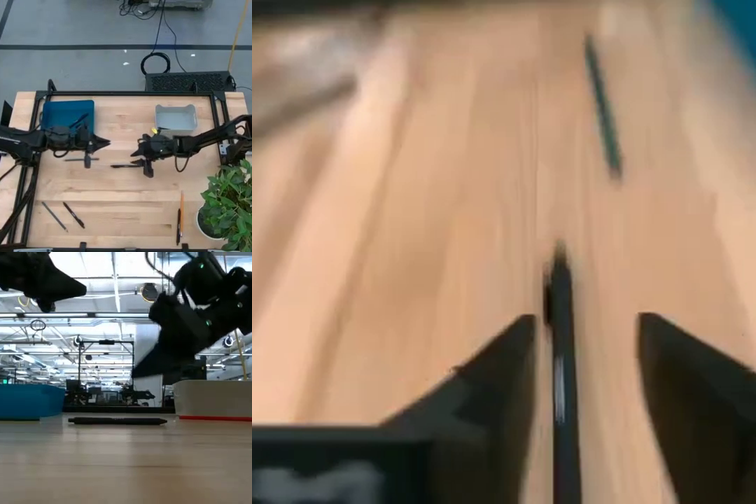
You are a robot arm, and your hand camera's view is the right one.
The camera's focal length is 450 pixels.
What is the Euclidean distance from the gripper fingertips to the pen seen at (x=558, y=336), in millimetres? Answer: 80 millimetres
